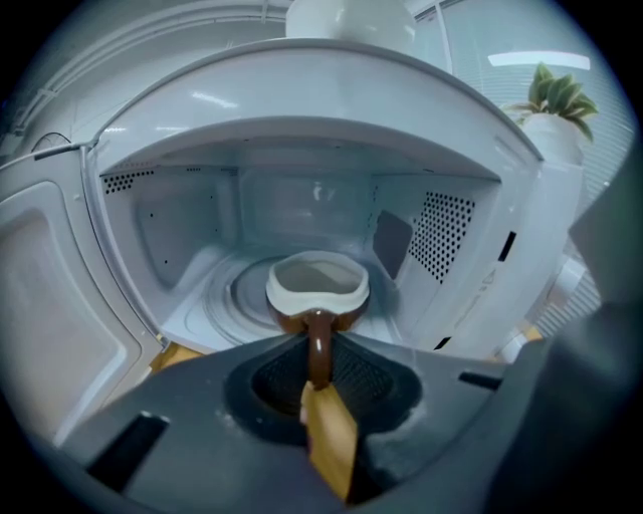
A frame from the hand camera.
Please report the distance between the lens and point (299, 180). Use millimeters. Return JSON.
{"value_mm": 283}
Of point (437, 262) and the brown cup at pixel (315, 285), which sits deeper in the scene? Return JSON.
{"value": "brown cup at pixel (315, 285)"}
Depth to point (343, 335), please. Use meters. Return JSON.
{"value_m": 0.093}
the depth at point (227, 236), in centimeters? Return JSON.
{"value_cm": 29.6}
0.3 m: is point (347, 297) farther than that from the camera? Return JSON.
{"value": false}
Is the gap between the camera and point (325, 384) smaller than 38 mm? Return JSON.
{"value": false}
